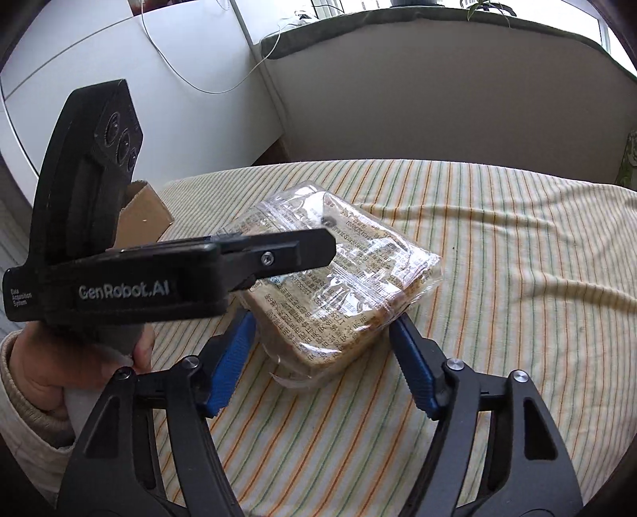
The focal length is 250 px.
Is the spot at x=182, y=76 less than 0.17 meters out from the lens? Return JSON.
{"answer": false}
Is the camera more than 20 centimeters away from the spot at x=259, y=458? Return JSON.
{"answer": false}
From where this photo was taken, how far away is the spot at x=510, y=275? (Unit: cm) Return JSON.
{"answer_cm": 11.5}
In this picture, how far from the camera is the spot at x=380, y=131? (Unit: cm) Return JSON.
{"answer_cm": 58.3}
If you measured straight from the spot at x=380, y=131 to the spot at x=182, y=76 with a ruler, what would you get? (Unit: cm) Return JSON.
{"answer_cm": 51.0}
